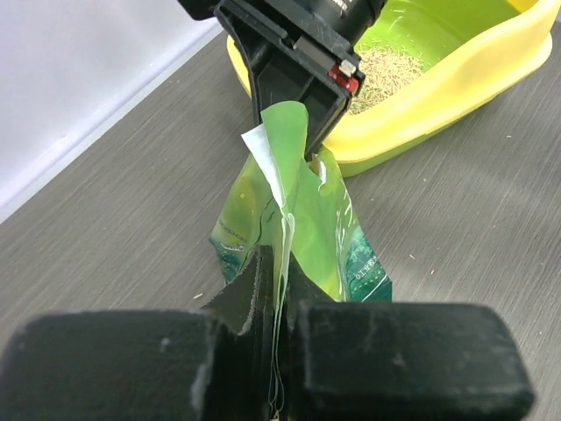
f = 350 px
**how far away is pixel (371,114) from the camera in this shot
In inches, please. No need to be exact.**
approx. 14 inches

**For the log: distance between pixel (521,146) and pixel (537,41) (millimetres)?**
approx. 127 millimetres

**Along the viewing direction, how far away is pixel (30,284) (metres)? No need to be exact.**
approx. 0.42 metres

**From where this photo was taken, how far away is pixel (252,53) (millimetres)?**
approx. 217 millimetres

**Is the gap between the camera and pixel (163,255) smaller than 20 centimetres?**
nope

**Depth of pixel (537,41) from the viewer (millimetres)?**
approx. 377 millimetres

